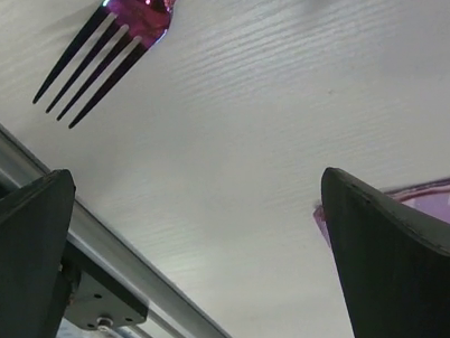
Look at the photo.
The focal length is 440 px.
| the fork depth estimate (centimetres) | 17.1 |
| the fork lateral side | left |
